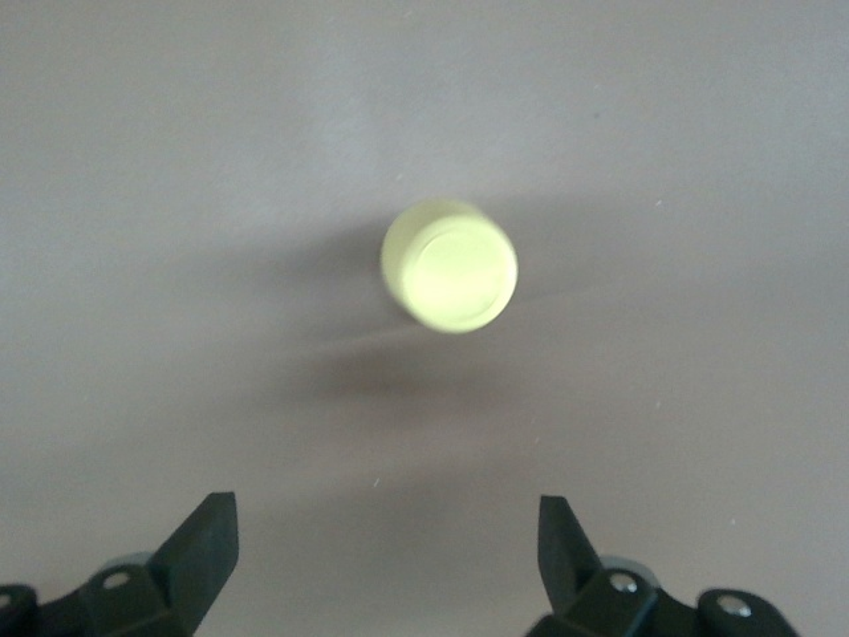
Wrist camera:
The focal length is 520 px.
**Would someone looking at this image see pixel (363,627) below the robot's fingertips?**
yes

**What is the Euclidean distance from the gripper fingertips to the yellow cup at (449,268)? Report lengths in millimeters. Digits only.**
120

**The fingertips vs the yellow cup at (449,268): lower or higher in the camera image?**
lower

